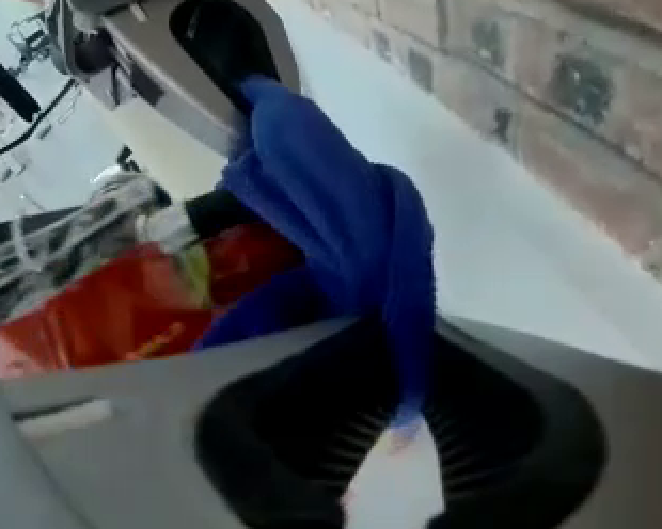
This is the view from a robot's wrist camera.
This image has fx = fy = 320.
Pixel column 509, row 120: more than 100 mm from the lens or not? (yes/no)
=> Yes.
Camera-to-pixel column 579, row 77 range? Answer in millimeters.
=> Pixel column 579, row 77 sits 105 mm from the camera.
depth of pixel column 244, row 350
Answer in millimeters.
=> Pixel column 244, row 350 appears at a camera distance of 88 mm.
Distance of pixel column 428, row 129 from camera < 200 mm? (yes/no)
=> No.
Compute the depth of pixel column 573, row 203 in camera coordinates. Answer in millimeters.
=> In this image, the depth of pixel column 573, row 203 is roughly 164 mm.
Nearer to camera: pixel column 361, row 257, or pixel column 475, row 52?
=> Of pixel column 361, row 257 and pixel column 475, row 52, the camera is closer to pixel column 361, row 257.
